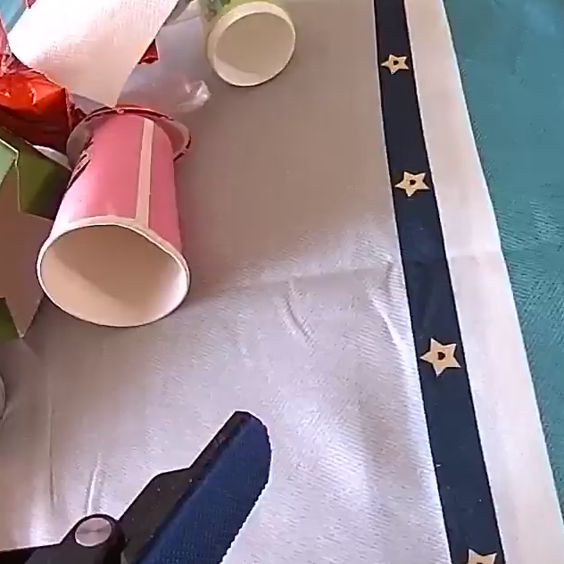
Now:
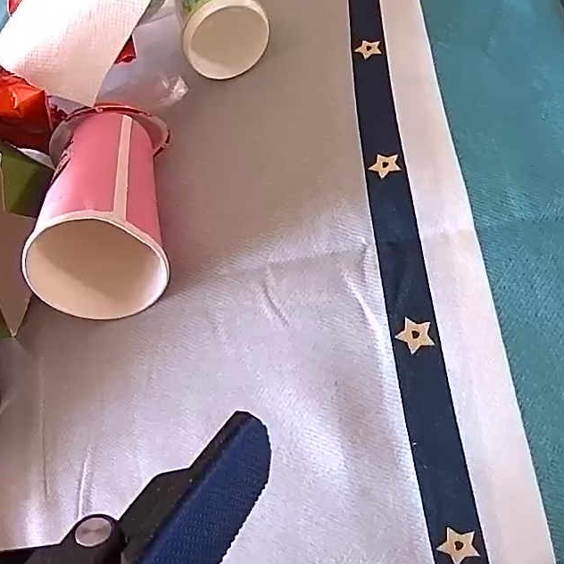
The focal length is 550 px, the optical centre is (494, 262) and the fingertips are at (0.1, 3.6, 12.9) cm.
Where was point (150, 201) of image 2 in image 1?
[171, 208]
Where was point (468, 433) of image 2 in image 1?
[492, 455]
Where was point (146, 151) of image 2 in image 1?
[167, 155]
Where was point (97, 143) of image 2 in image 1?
[118, 145]
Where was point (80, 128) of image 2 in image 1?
[100, 128]
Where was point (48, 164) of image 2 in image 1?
[65, 164]
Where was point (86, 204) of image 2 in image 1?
[107, 209]
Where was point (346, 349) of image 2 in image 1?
[370, 367]
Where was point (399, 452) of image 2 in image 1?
[422, 472]
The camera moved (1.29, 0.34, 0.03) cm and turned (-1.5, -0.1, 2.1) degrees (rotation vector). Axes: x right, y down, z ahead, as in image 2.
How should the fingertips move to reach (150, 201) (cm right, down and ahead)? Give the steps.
Match in image 1: (171, 208)
Lens distortion: too large to triangulate
Depth by eye: about 22.0 cm
Right of the camera: about -16.1 cm
Down from the camera: about -2.8 cm
Offset = (right, down, depth) - fingertips = (-16.1, -2.8, 22.0) - (0.1, 3.6, 12.9) = (-16.2, -6.4, 9.1) cm
Between the fingers? no
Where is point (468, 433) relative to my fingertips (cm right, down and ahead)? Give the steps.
Match in image 1: (492, 455)
Lens distortion: small
With the camera's turn undone = (492, 455) rotated by (1.5, 0.1, -2.1) degrees = (500, 439)
Disparity in x = 500 - 468 = 32 px
Pixels from centre = 500 - 494 = 6 px
Depth = (focal length * move right - pixels from centre * move ahead) / disparity = (550 * 1.29 - 6 * 0.03) / 32 = (709.5 - 0.18) / 32 = 709.32 / 32 = 22.2 cm
Right of the camera: about -1.1 cm
Down from the camera: about 7.2 cm
Offset = (right, down, depth) - fingertips = (-1.1, 7.2, 22.2) - (0.1, 3.6, 12.9) = (-1.2, 3.6, 9.3) cm
Between the fingers? no
